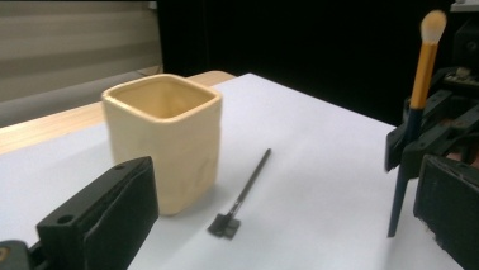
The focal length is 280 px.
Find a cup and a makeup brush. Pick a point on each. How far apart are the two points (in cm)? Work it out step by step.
Cup: at (162, 109), depth ≈ 29.5 cm
Makeup brush: at (435, 20), depth ≈ 13.1 cm
Gap across the image ≈ 18.9 cm
Depth gap = 29.5 - 13.1 = 16.4 cm
Straight-line distance = sqrt(gap across the image^2 + depth gap^2) = sqrt(18.9^2 + 16.4^2) = 25.0 cm
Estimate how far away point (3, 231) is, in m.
0.233
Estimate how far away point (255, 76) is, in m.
0.636
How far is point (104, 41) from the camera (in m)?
1.447
